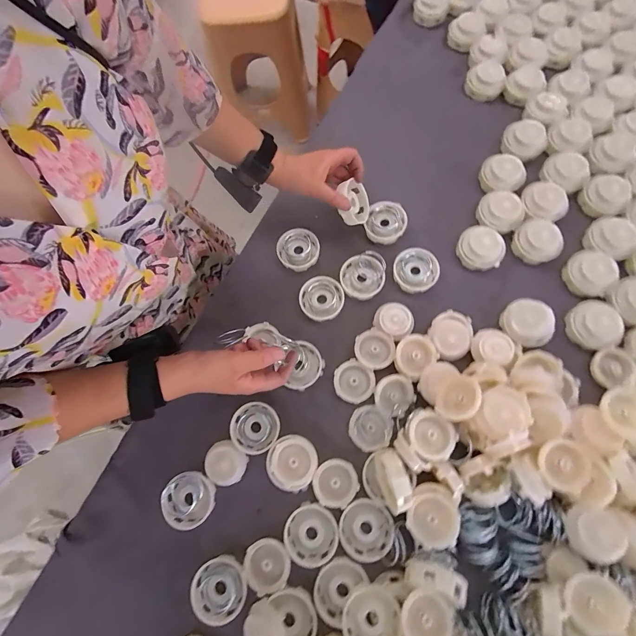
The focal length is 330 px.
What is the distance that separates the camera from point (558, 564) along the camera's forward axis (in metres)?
0.358

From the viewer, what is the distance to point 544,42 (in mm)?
544

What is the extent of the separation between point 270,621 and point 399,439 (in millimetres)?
234

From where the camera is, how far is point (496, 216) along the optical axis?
1.536 ft

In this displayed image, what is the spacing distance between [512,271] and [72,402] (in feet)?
1.771

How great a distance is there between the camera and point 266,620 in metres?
0.352

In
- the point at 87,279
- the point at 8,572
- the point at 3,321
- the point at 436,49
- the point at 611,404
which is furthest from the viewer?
the point at 8,572

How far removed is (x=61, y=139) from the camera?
0.199 metres

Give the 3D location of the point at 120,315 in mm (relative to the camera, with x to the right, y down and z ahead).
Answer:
(-173, -2, 291)

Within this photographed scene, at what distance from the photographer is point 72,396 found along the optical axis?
28.2 centimetres

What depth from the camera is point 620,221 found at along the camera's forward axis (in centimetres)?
44.3

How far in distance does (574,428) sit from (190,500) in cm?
45.2

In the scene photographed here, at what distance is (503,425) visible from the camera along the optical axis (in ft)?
1.139

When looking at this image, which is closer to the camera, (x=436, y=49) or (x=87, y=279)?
(x=87, y=279)

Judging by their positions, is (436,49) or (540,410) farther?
(436,49)

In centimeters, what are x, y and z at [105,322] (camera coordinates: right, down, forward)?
(-17.8, 0.4, 27.7)

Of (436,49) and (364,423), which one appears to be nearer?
(364,423)

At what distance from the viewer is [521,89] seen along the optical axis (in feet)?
1.721

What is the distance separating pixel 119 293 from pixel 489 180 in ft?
1.634

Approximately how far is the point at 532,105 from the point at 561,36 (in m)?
0.147

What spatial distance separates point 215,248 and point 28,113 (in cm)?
38.5

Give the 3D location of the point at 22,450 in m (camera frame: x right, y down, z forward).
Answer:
(-0.230, 0.103, 0.258)

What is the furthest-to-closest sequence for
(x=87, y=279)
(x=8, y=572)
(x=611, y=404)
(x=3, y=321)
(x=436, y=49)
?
(x=8, y=572) → (x=436, y=49) → (x=611, y=404) → (x=87, y=279) → (x=3, y=321)
